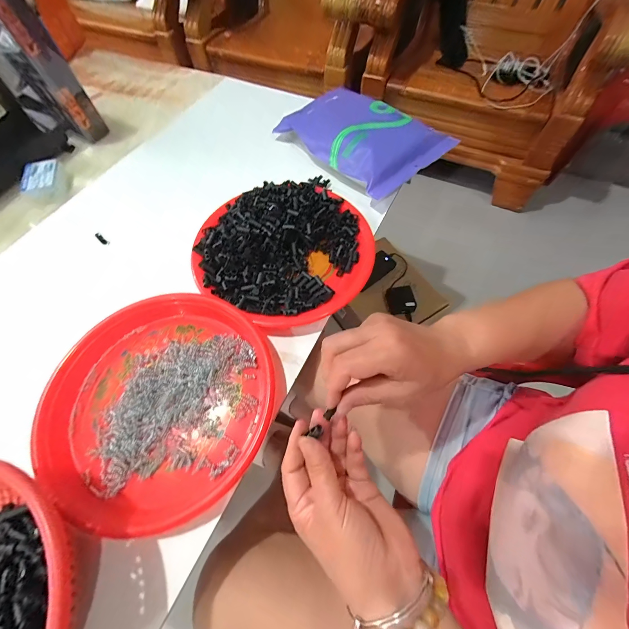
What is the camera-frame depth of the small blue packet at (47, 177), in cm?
55.6
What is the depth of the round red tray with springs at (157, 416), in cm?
33.9
